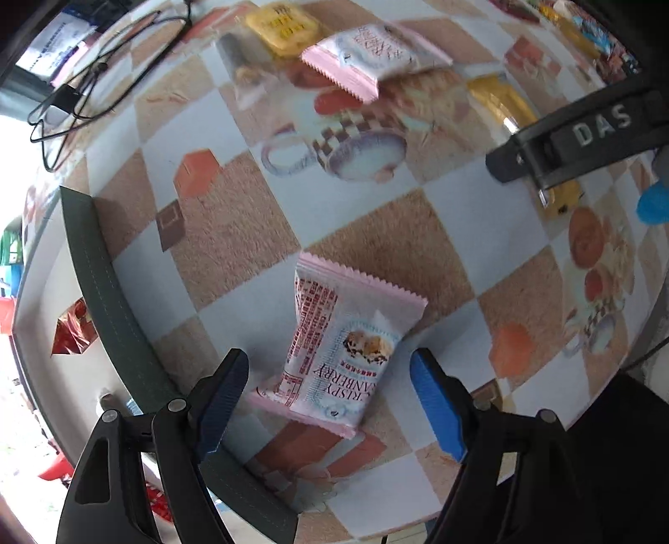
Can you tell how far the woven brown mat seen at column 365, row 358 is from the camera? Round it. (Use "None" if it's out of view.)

None

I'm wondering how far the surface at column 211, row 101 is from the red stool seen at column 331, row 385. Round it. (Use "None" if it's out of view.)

None

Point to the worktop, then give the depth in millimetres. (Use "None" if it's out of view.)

column 234, row 234, 101 mm

